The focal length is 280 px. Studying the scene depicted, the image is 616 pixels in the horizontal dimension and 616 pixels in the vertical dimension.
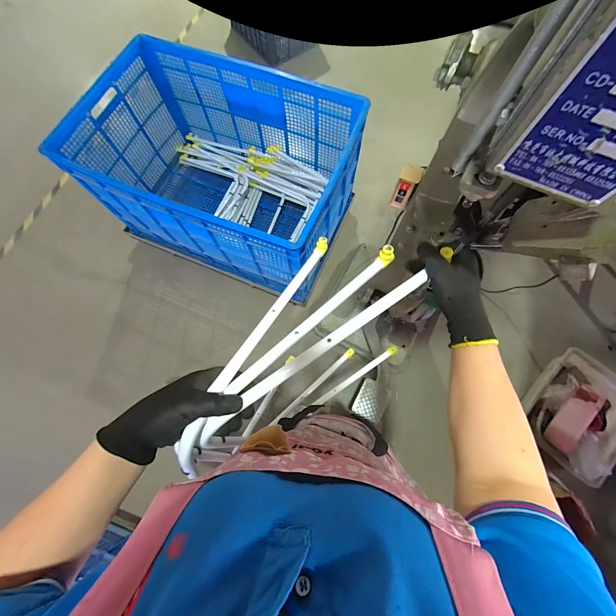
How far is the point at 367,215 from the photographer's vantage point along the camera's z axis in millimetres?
1669

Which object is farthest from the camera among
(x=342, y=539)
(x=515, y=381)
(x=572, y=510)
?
(x=515, y=381)

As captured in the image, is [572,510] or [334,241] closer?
[572,510]

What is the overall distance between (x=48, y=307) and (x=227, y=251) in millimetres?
1271

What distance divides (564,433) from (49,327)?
2.62 metres

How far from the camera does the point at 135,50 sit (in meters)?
1.15

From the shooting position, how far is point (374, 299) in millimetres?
1251

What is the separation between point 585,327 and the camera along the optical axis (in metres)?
1.55

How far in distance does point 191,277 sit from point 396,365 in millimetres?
1164

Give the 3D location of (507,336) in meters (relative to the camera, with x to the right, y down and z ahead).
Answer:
(1.011, 0.143, 1.427)

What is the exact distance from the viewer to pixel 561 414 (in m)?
1.24

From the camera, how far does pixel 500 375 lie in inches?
12.55

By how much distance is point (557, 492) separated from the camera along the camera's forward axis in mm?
1006

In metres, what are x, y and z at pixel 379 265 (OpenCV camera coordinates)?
(0.114, -0.069, 0.450)

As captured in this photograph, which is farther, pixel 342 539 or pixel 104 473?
pixel 104 473

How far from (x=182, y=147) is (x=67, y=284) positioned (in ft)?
3.41

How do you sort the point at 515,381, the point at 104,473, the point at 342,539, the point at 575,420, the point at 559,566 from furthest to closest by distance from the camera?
the point at 515,381
the point at 575,420
the point at 104,473
the point at 559,566
the point at 342,539

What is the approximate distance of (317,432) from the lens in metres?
0.37

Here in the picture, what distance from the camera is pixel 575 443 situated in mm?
1158

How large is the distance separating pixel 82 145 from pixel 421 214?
1.27m

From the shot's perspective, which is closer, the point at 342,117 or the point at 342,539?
the point at 342,539

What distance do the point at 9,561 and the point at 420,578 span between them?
0.35 m

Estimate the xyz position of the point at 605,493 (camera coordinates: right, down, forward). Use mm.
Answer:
(1333, 828, 1261)
